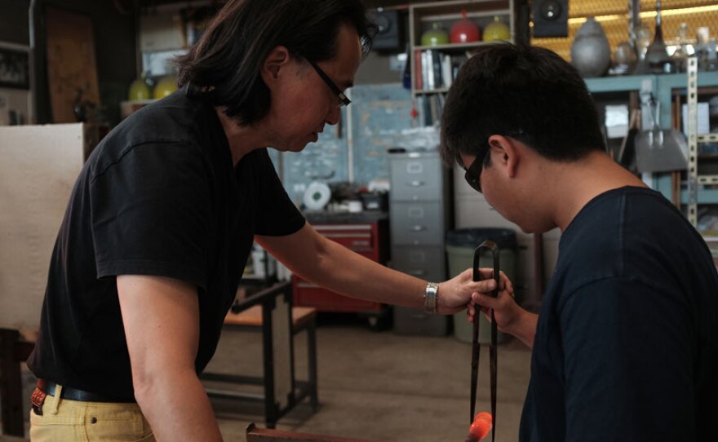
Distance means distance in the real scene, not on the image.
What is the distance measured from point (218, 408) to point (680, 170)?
3205 mm

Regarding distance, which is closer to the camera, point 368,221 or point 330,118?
point 330,118

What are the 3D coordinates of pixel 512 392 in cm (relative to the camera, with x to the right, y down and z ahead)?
(88, 98, 402)

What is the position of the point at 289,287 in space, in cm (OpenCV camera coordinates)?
(-36, 34, 359)

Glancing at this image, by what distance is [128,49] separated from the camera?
721cm

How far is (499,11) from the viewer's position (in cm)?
588

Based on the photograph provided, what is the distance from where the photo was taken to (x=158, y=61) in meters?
7.20

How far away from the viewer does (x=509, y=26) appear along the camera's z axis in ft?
18.8

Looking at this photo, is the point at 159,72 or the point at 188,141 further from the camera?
the point at 159,72

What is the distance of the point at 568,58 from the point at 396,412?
123 inches

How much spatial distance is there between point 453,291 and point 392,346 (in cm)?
357

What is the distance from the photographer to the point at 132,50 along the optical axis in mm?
7266

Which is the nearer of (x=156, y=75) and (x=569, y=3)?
(x=569, y=3)

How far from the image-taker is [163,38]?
7137 mm

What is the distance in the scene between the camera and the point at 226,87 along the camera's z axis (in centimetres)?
121

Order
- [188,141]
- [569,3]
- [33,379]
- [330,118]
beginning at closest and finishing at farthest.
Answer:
1. [188,141]
2. [330,118]
3. [33,379]
4. [569,3]

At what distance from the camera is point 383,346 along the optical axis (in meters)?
5.10

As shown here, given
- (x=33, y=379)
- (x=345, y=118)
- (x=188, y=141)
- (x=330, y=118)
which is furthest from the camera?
(x=345, y=118)

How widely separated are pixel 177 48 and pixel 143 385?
21.7ft

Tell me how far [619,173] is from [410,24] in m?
5.08

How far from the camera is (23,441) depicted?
1.89 meters

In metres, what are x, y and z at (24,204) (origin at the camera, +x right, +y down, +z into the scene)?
(-1.13, -0.06, 2.38)

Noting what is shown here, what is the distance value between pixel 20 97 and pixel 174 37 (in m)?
1.69
